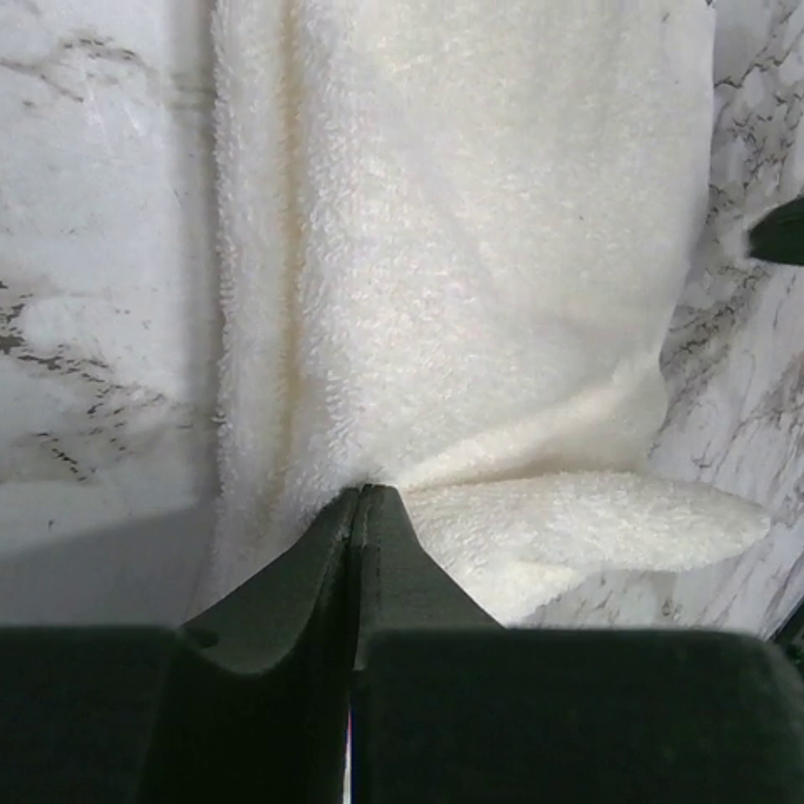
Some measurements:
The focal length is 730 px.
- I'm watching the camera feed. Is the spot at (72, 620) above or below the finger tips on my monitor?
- below
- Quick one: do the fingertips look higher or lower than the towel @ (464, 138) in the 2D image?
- lower
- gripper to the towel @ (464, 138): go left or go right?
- right
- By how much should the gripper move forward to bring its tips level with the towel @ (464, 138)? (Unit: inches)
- 2.1 inches
